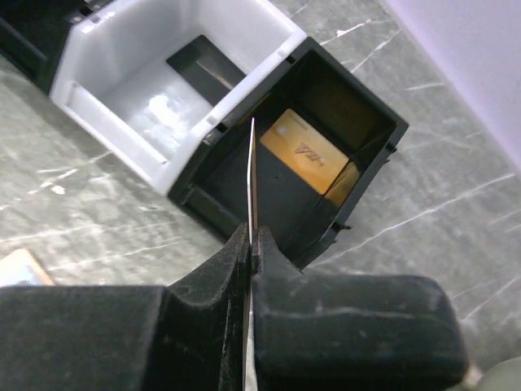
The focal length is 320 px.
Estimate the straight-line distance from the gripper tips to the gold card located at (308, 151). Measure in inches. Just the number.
7.9
